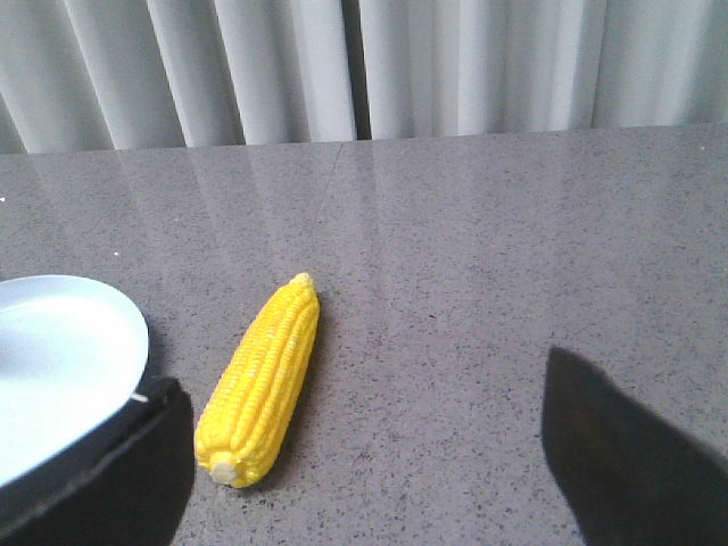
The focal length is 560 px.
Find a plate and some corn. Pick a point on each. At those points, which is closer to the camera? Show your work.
Plate: at (74, 336), depth ~ 45.6 cm
Corn: at (246, 415), depth ~ 31.4 cm
Comparison: 31.4 < 45.6
Closer to the camera: corn
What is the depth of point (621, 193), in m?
0.57
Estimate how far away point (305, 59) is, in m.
0.72
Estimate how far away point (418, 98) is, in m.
0.75
